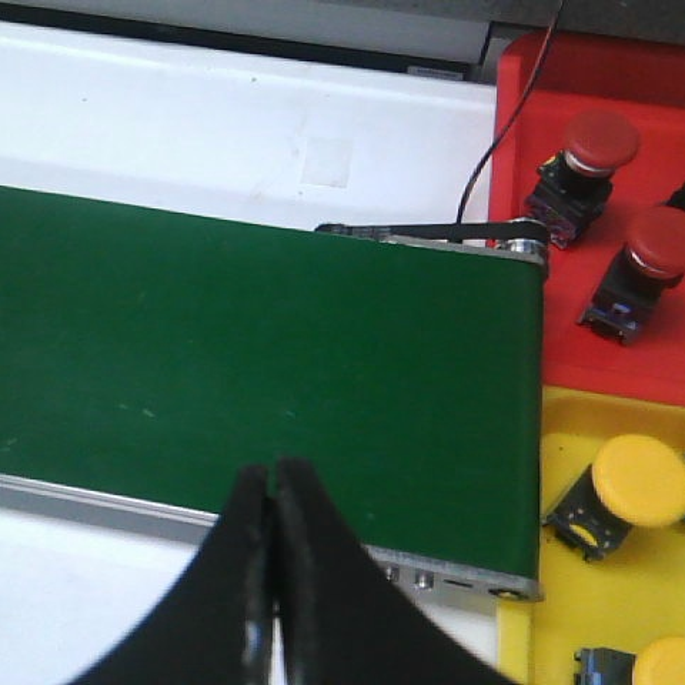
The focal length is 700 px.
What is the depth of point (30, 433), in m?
0.307
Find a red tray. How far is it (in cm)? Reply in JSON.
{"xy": [670, 89], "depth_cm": 46.1}
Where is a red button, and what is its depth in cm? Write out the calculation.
Pixel: (670, 243)
Edges: (651, 207), (684, 272)
Size in the image = √((684 - 651)² + (272 - 207)²) = 73 px
True size ≈ 3.6 cm
Depth = focal length × true size / size in the image = 700 × 3.6 / 73 = 34.5 cm
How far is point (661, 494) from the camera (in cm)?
27.8
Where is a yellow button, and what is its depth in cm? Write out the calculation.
Pixel: (641, 481)
Edges: (624, 520), (662, 443)
Size in the image = √((662 - 624)² + (520 - 443)²) = 86 px
True size ≈ 3.6 cm
Depth = focal length × true size / size in the image = 700 × 3.6 / 86 = 29.3 cm
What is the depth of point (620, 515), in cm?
27.8
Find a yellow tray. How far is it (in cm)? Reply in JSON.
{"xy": [664, 584], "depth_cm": 33.3}
